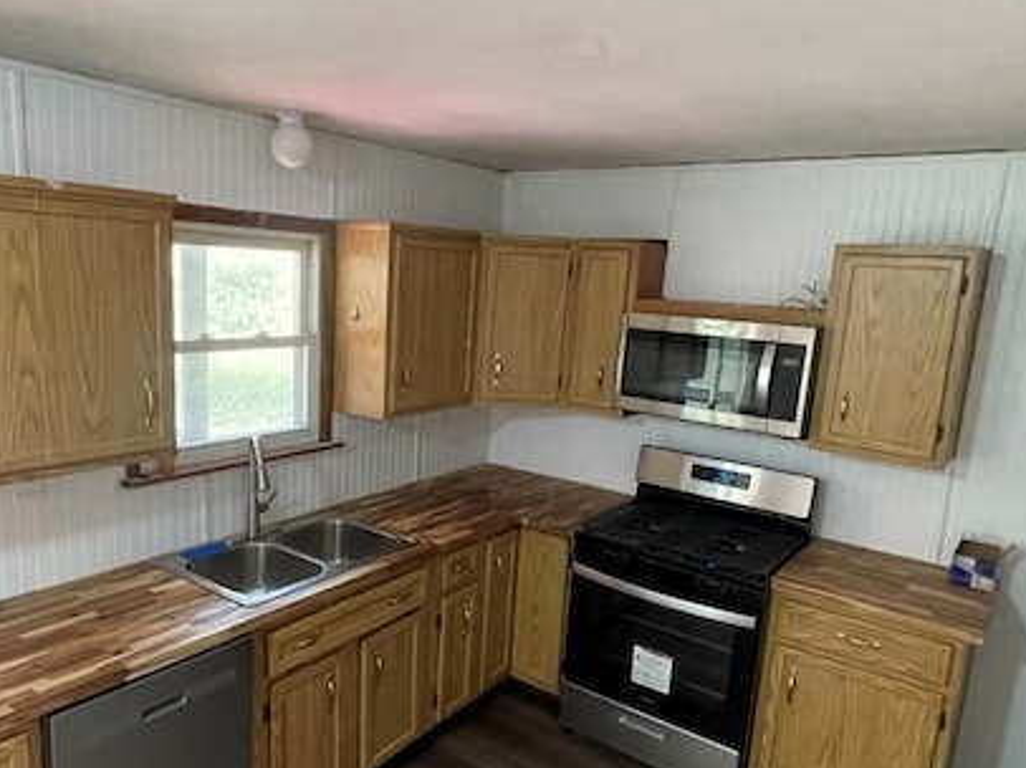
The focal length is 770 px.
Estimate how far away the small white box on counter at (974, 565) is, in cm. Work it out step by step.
Opposite edges: (951, 556), (1000, 571)
True size: about 18.3 cm
Size in pixels = sqrt((1000 - 951)^2 + (571 - 556)^2) = 51 px
Distance from the camera = focal length * true size / size in pixels = 770 * 18.3 / 51 = 276.3 cm
